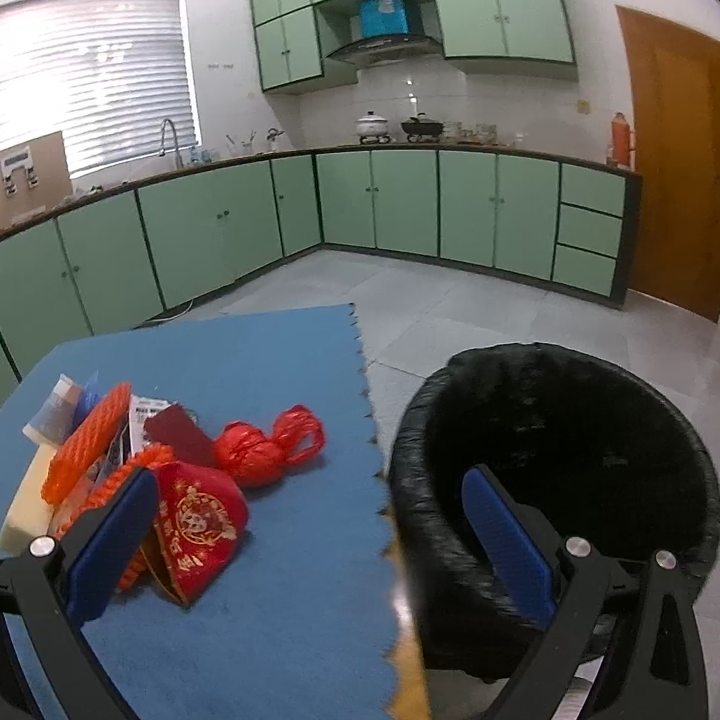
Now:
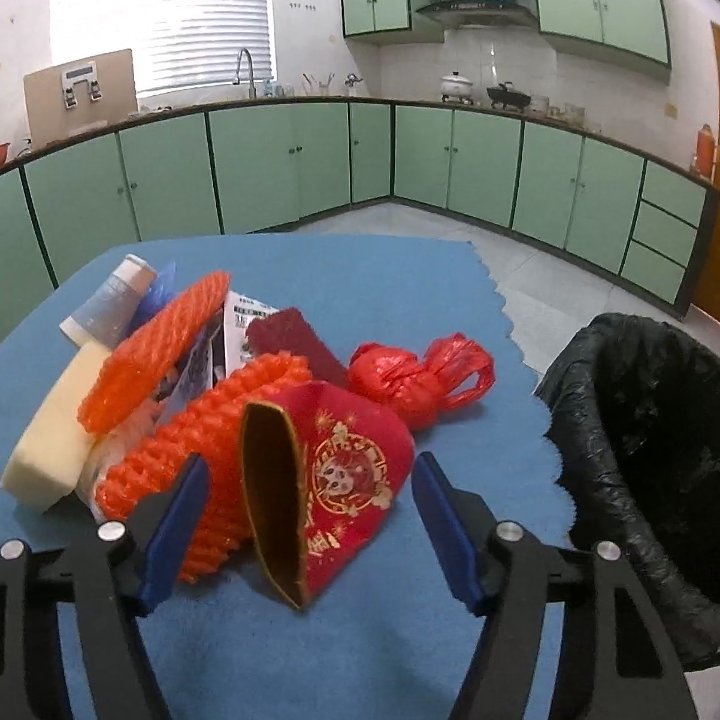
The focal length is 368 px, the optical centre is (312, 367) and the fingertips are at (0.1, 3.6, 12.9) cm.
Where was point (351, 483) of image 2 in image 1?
[205, 524]
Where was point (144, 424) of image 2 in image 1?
[83, 496]
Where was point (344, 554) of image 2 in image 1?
[206, 569]
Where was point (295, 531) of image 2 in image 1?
[162, 554]
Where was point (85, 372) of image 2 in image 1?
[42, 466]
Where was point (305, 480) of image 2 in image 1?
[170, 523]
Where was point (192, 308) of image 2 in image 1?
[100, 418]
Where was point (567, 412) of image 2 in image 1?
[397, 453]
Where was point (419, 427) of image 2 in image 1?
[266, 481]
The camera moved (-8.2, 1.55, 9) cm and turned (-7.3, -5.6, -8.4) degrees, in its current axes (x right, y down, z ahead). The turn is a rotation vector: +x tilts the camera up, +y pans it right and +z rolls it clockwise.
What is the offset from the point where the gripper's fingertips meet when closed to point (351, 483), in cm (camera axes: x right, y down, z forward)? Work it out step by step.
In image 1: (205, 524)
Lens distortion: too large to triangulate
Estimated depth ≈ 16.0 cm
Right of the camera ≈ 1.8 cm
Down from the camera ≈ 5.2 cm
Offset = (right, down, depth) - fingertips = (1.8, 5.2, 16.0) - (0.1, 3.6, 12.9) = (1.7, 1.6, 3.1) cm
Between the fingers? no
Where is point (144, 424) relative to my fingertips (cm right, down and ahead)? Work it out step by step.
In image 1: (83, 496)
Lens distortion: too large to triangulate
Estimated depth ≈ 17.5 cm
Right of the camera ≈ -8.7 cm
Down from the camera ≈ 3.0 cm
Offset = (right, down, depth) - fingertips = (-8.7, 3.0, 17.5) - (0.1, 3.6, 12.9) = (-8.8, -0.6, 4.6) cm
Between the fingers? no
